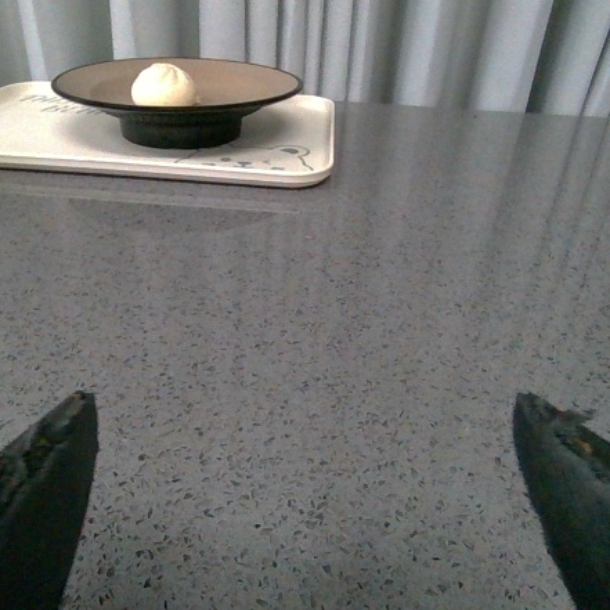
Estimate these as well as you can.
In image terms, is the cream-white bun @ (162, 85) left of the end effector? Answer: yep
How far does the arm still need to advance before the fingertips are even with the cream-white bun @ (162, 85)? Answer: 429 mm
